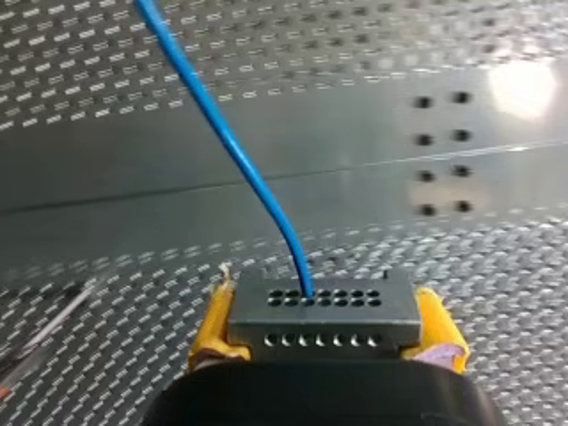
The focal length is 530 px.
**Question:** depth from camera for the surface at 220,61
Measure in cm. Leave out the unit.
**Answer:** 43.2

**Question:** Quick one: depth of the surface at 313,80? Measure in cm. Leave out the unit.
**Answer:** 43.1

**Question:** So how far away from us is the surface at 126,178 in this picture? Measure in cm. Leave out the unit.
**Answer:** 45.9

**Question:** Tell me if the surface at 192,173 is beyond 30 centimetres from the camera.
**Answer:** yes

